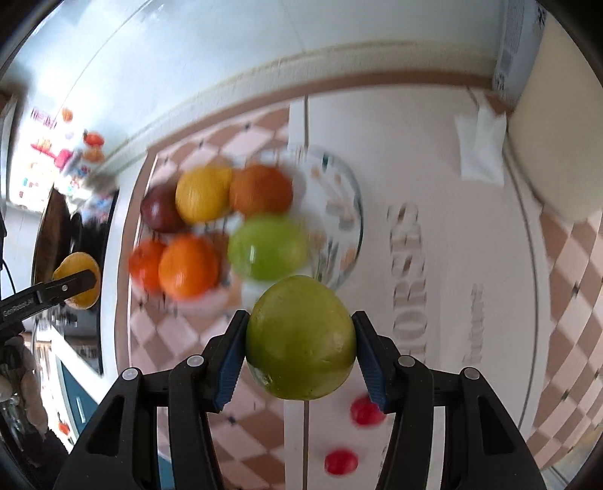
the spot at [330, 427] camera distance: 17cm
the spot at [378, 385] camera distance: 7cm
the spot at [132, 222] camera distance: 33cm
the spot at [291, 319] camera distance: 9cm
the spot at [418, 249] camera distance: 18cm
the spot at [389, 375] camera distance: 7cm
